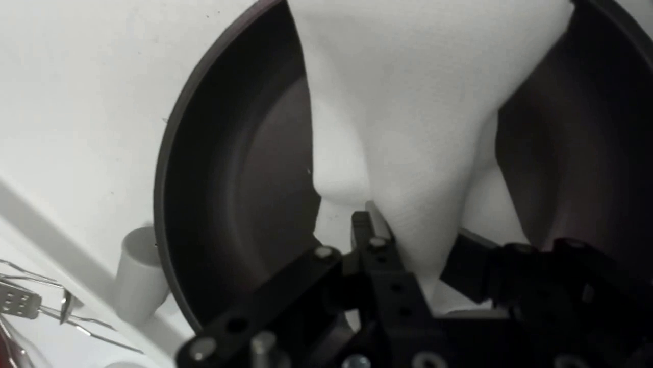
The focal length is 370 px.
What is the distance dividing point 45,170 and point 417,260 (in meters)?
0.290

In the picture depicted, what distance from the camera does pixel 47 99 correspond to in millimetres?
268

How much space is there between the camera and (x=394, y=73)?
0.125m

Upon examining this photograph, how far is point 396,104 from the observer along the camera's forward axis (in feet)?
0.420

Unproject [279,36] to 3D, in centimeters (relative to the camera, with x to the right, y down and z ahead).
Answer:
(-2.9, -9.0, 22.8)

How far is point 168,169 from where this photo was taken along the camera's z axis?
0.727ft

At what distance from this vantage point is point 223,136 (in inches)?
9.97

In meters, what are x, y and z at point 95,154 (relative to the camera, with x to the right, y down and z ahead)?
(-0.173, -0.023, 0.279)

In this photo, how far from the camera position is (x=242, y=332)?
0.285 feet

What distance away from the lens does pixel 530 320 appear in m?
0.084

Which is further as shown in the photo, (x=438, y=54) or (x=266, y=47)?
(x=266, y=47)

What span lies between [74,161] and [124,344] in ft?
0.542

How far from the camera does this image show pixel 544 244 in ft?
0.854

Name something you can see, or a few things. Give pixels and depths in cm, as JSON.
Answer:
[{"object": "pan", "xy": [214, 174], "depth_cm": 26.0}, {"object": "towel", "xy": [408, 92], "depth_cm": 12.5}]

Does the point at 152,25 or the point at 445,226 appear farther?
the point at 152,25

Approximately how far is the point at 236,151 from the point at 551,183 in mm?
217

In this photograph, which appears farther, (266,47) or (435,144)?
(266,47)

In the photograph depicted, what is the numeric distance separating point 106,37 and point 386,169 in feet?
0.757
